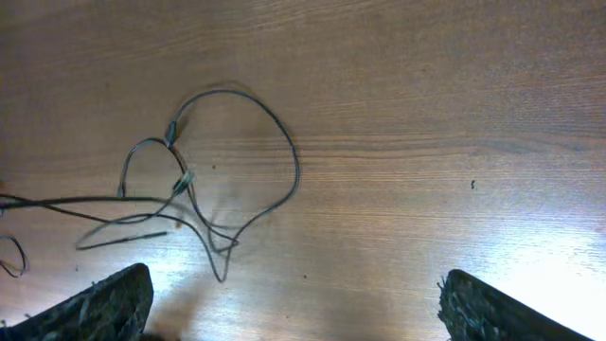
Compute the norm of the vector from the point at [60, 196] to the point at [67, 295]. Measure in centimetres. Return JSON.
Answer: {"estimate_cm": 20.9}
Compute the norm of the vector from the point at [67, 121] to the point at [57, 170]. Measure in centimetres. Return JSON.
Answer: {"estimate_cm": 10.1}
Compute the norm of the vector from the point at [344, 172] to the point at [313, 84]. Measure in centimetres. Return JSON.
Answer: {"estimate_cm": 11.8}
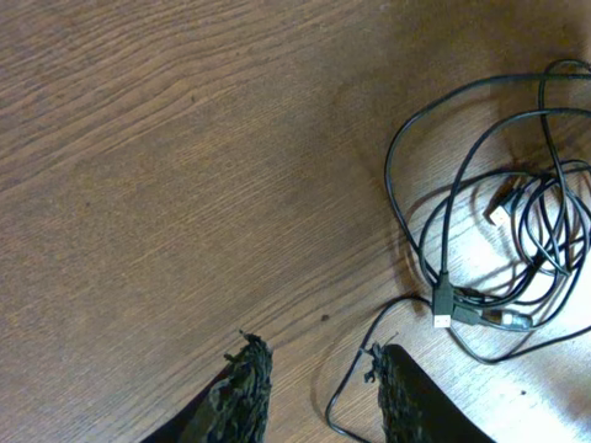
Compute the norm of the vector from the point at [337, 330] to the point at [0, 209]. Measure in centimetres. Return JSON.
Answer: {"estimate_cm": 21.2}
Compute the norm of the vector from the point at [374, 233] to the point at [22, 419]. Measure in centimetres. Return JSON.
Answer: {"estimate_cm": 23.9}
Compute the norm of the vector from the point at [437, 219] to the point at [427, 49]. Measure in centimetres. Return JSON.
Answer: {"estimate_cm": 12.3}
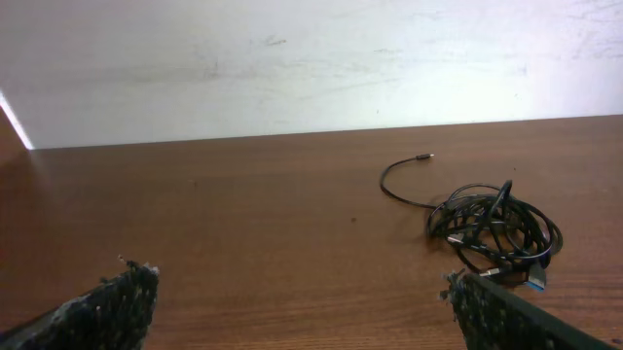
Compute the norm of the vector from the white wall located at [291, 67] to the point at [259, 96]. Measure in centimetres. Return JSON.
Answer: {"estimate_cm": 8.2}
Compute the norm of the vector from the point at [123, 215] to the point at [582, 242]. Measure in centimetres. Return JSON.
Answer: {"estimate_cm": 54.9}
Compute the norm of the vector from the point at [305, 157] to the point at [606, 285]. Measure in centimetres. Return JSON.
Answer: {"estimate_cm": 39.9}
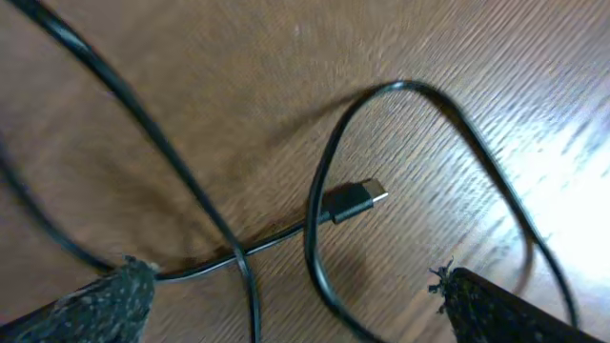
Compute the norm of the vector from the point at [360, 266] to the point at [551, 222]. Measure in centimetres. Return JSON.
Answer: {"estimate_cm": 8.3}
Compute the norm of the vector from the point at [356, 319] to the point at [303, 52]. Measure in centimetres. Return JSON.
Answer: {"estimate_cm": 10.6}
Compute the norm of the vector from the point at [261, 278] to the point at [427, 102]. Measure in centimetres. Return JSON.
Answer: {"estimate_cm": 9.5}
